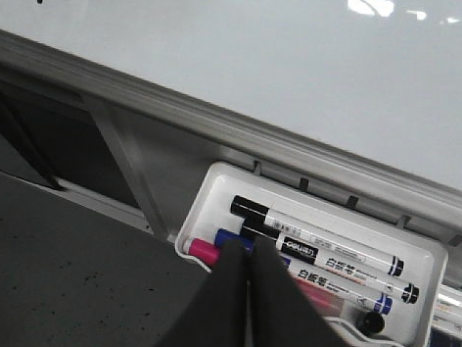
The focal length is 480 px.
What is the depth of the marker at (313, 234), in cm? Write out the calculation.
Actual size ≈ 14.3 cm
Edge pixels: (232, 203), (402, 269)
Apparent size = √((402 - 232)² + (269 - 203)²) = 182 px
Depth = focal length × actual size / apparent size = 480 × 14.3 / 182 = 37.7 cm
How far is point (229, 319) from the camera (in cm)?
8.0
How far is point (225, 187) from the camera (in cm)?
40.7
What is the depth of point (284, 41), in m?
0.239
